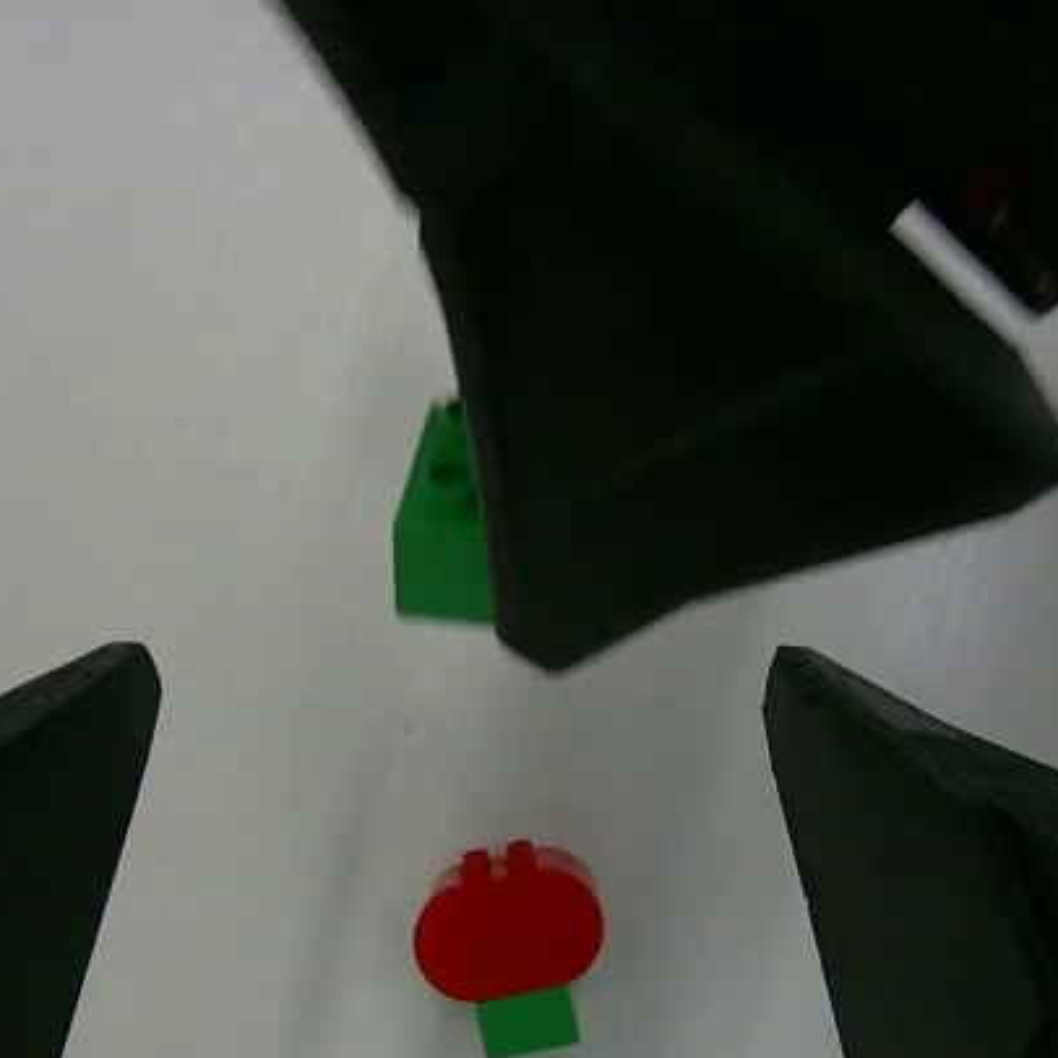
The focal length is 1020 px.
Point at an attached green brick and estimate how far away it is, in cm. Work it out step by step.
Location: (530, 1022)
Opposite edges: (480, 1033), (575, 1014)
Size in the image = √((575 - 480)² + (1033 - 1014)²) = 97 px
Physical size ≈ 3.1 cm
Depth = focal length × physical size / size in the image = 1020 × 3.1 / 97 = 32.6 cm
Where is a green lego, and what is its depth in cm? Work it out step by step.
Location: (444, 582)
Opposite edges: (429, 414), (445, 619)
Size in the image = √((445 - 429)² + (619 - 414)²) = 206 px
Physical size ≈ 3.2 cm
Depth = focal length × physical size / size in the image = 1020 × 3.2 / 206 = 15.8 cm
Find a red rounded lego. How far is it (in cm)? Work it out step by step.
Location: (514, 921)
Opposite edges: (415, 939), (597, 902)
Size in the image = √((597 - 415)² + (939 - 902)²) = 186 px
Physical size ≈ 6.0 cm
Depth = focal length × physical size / size in the image = 1020 × 6.0 / 186 = 32.9 cm
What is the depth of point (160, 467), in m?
0.377
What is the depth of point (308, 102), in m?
0.383
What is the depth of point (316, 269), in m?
0.379
